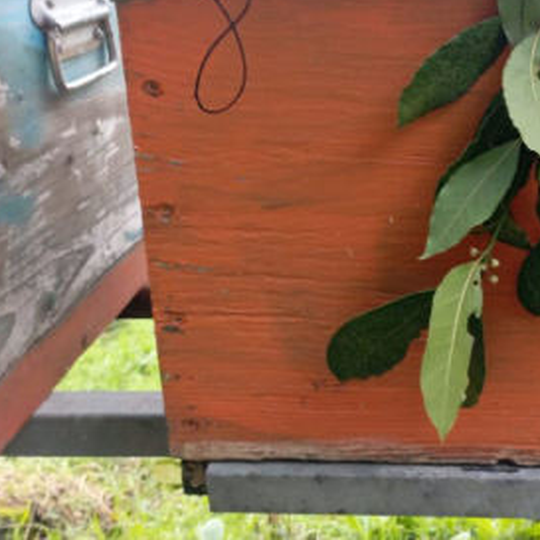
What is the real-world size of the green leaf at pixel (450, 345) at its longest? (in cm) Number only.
9.9
